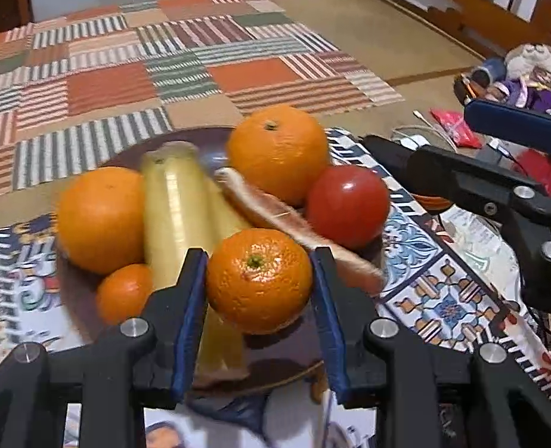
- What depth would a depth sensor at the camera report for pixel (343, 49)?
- 34.7 in.
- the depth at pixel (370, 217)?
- 7.6 in.
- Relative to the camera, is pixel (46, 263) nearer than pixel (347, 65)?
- Yes.
